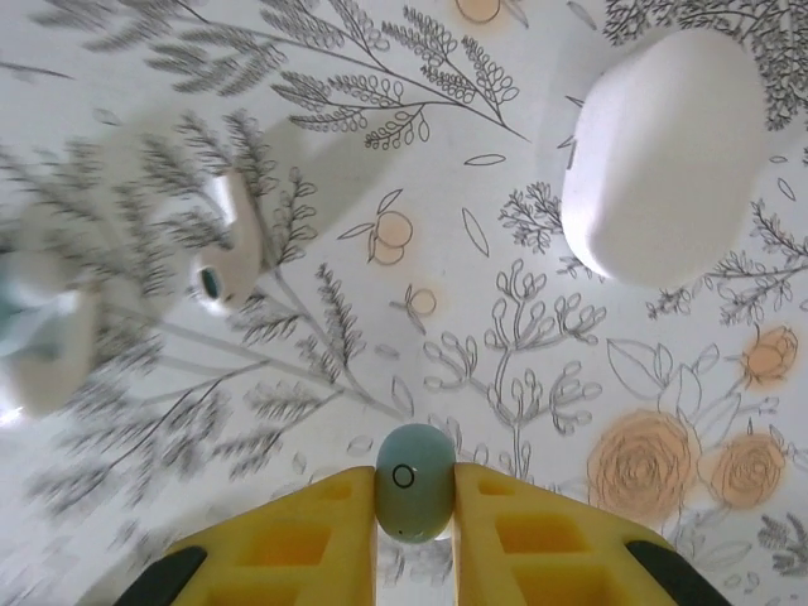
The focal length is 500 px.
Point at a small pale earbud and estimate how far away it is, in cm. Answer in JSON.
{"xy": [414, 480], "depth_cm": 8.6}
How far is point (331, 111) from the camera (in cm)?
11.8
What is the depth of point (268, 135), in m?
0.116
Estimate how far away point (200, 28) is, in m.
0.109
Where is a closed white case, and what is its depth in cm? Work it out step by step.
Position in the image: (663, 152)
Opposite edges: (622, 281), (710, 30)
Span in pixels = sqrt((710 - 622)**2 + (281 - 30)**2) = 266 px
Actual span ~ 5.8 cm
Depth = focal length * actual span / span in pixels = 500 * 5.8 / 266 = 10.9 cm
